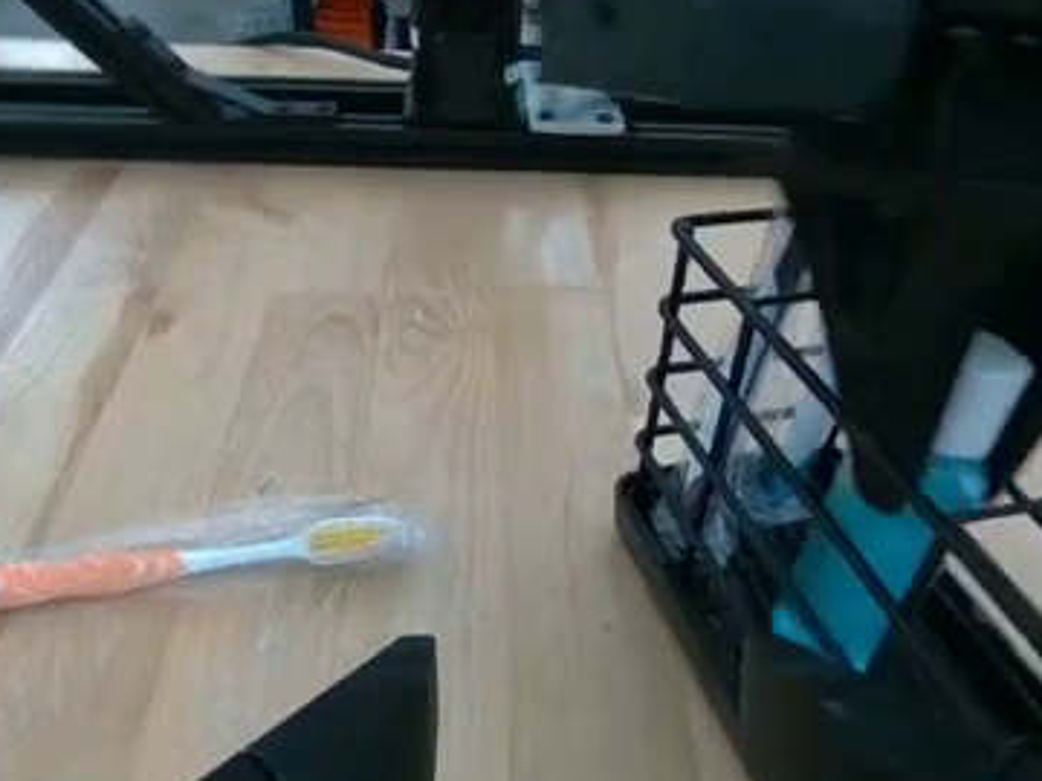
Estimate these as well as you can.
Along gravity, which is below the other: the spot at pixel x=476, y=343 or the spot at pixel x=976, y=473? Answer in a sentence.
The spot at pixel x=476, y=343 is lower.
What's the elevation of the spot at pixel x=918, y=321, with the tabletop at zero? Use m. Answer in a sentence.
It's 0.115m up.
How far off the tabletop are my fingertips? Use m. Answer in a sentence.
The tips are 0.117m up.
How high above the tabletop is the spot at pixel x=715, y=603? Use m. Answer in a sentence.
Its height is 0.015m.
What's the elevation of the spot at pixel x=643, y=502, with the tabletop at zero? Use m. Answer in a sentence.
It's 0.015m up.
